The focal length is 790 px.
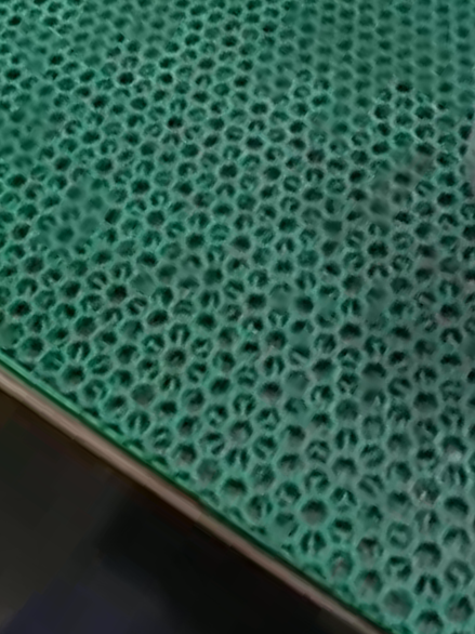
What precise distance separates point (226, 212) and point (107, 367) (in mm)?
93

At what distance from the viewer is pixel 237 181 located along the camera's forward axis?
37.6 cm

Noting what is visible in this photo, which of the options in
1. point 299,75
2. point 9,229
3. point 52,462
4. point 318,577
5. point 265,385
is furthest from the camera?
point 52,462

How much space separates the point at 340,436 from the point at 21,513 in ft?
1.82

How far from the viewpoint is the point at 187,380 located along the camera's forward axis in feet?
1.07

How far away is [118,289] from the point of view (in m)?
0.35

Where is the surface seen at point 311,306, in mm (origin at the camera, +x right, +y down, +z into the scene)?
(32, -4, 340)

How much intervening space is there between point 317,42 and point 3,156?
0.17 m

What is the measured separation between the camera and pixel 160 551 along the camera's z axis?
1.625ft

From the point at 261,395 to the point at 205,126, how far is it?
149 millimetres

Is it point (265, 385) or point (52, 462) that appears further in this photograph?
point (52, 462)

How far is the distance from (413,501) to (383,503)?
1.1 centimetres

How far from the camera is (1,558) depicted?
769 millimetres

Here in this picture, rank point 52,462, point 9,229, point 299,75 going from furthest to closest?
point 52,462 → point 299,75 → point 9,229

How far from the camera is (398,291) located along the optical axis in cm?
34.0

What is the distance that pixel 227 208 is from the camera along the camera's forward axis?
0.37 meters

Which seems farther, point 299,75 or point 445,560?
point 299,75

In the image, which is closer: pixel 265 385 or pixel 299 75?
pixel 265 385

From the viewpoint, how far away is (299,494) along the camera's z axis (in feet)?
0.98

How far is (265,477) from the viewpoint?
303 mm

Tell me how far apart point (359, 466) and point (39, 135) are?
0.754 ft

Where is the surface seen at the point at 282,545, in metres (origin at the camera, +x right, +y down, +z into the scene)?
(0.017, 0.084, 0.289)

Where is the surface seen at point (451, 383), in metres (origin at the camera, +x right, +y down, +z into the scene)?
(0.086, 0.027, 0.317)
